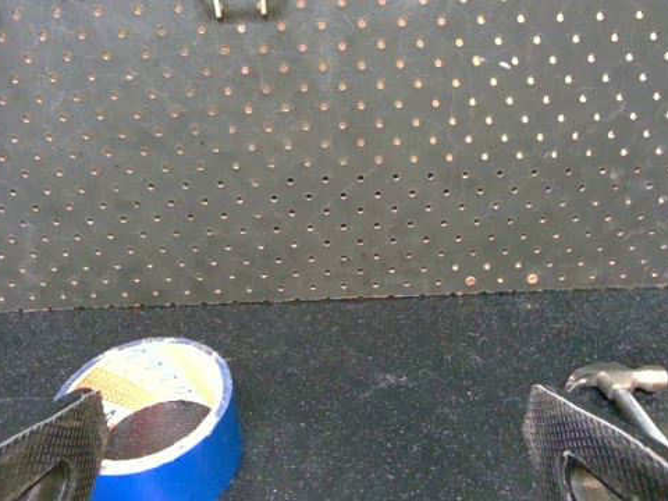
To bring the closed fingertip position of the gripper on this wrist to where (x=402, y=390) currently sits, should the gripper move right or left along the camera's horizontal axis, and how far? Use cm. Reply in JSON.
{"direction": "right", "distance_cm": 4.8}

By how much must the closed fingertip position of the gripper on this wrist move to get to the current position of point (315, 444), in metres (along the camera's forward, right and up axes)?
(0.160, -0.007, -0.079)

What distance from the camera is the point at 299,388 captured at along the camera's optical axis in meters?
0.295

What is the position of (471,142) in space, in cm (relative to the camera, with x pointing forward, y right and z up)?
(32.2, 9.5, 7.5)

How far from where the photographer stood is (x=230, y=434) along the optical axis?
233 millimetres

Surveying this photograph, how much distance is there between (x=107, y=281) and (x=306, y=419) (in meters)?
0.203

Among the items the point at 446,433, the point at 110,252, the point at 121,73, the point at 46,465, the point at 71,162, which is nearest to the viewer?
the point at 46,465

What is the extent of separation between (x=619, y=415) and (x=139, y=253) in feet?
1.127

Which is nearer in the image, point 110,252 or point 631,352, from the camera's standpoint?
point 631,352

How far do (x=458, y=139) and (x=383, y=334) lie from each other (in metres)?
0.149

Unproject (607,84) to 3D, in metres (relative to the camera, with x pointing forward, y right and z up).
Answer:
(0.309, 0.182, 0.111)

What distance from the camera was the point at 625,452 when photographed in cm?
7.1

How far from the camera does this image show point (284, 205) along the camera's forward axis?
338 millimetres

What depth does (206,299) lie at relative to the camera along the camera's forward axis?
0.371m

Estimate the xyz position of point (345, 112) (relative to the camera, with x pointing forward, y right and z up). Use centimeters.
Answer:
(30.9, 0.8, 9.3)

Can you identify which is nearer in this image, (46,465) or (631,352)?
(46,465)

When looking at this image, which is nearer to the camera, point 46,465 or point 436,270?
point 46,465

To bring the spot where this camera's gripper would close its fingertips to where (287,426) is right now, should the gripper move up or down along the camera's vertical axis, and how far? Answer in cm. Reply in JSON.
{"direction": "down", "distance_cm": 7.3}

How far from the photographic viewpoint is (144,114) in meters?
0.304

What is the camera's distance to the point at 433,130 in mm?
318

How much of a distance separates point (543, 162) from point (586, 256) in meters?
0.093

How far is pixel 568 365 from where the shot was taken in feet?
1.016

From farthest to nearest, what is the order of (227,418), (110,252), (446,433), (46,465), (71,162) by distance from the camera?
1. (110,252)
2. (71,162)
3. (446,433)
4. (227,418)
5. (46,465)

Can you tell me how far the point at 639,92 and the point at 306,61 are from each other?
0.224 m

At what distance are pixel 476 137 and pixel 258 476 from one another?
257 mm

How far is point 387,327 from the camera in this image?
34.5 cm

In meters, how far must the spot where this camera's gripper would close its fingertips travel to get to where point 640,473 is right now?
0.058
